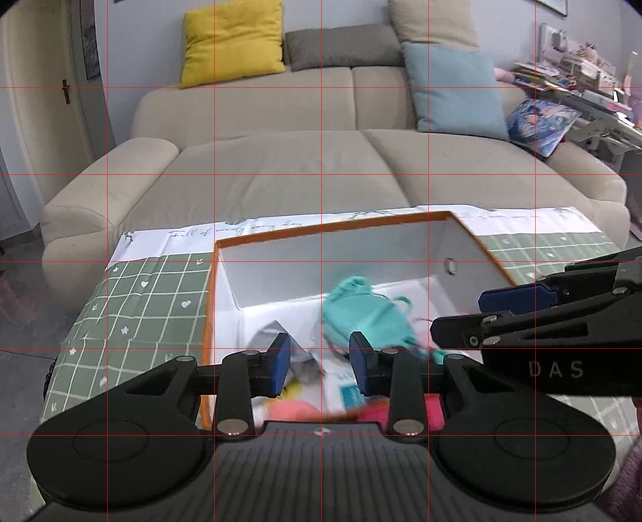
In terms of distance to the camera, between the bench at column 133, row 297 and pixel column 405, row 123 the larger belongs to pixel column 405, row 123.
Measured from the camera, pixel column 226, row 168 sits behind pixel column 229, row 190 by 11 cm.
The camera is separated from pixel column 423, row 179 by 69 cm.
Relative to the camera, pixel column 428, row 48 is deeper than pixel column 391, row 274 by 51 cm.
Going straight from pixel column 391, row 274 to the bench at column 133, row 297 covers 40 cm.
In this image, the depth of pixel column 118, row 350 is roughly 33 cm.
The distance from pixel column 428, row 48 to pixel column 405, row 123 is 36 cm.
